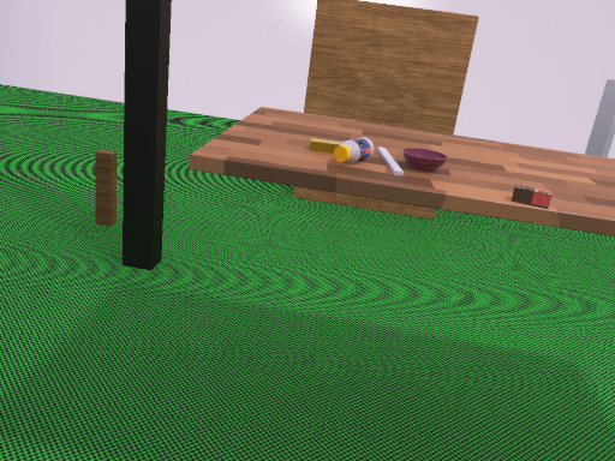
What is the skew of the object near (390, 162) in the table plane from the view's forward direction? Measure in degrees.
5
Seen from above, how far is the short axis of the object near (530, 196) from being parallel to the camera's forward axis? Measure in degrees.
23
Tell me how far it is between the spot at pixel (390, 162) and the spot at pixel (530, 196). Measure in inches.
10.7
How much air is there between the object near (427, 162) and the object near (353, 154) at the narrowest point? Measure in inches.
2.2
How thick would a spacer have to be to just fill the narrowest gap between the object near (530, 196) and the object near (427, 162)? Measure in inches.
5.9
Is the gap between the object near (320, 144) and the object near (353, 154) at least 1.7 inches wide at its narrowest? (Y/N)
N
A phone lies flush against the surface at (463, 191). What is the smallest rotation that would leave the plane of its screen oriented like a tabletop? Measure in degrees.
1
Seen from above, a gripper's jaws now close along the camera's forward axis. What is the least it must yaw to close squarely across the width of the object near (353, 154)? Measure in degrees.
55
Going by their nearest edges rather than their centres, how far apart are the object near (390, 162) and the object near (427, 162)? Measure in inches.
0.7
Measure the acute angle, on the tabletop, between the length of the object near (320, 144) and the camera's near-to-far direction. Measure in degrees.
89
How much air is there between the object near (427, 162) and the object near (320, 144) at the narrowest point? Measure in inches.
4.5
